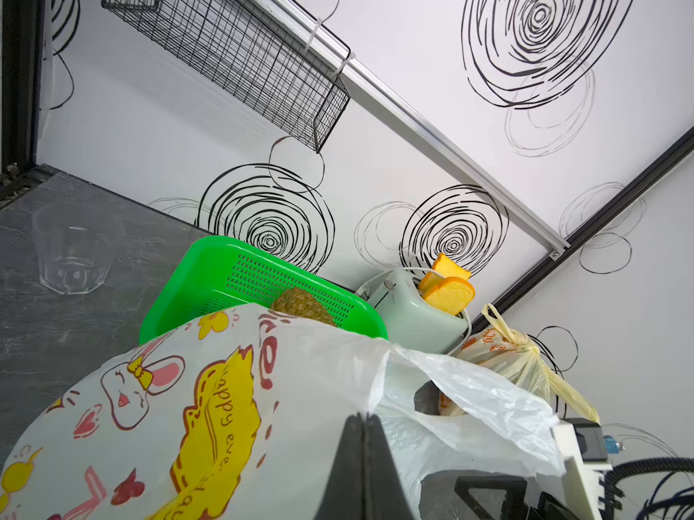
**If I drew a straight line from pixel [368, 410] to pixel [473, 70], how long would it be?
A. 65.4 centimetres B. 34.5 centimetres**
A

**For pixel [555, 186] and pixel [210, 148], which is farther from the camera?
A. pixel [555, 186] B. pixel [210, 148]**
A

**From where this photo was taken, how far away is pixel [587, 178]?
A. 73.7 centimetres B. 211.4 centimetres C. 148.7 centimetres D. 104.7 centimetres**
A

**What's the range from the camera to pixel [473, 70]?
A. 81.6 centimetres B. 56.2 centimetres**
B

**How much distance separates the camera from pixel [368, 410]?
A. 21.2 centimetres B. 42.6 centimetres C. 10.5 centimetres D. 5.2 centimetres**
C

